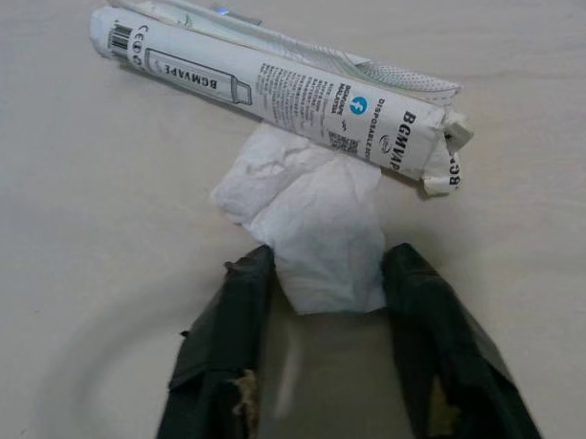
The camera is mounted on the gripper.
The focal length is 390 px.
distance the crumpled white tissue located at (307, 219) to the white printed paper-wrapped tube located at (278, 90) ... 42 mm.
distance pixel (552, 343) to pixel (123, 233) ... 121 mm.
distance pixel (554, 220) to pixel (416, 102) ... 48 mm.
distance pixel (56, 98) to pixel (111, 108) ... 26 mm.
